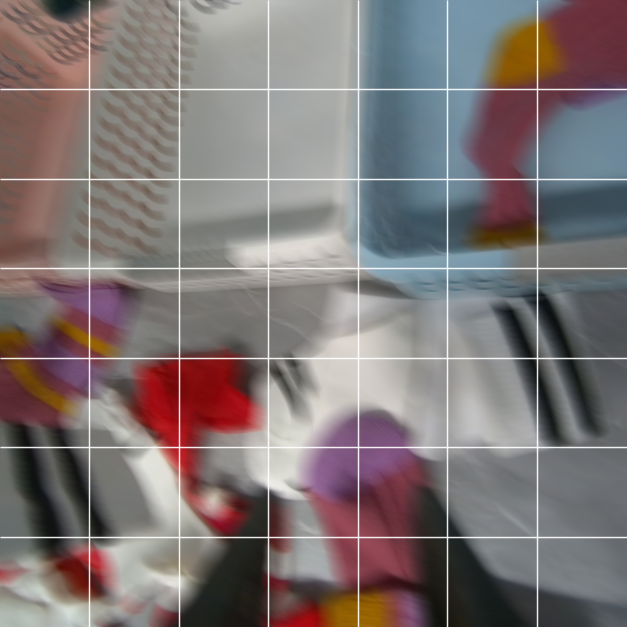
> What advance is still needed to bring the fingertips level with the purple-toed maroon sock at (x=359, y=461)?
roughly 3.3 inches
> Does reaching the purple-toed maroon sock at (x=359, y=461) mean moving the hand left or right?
right
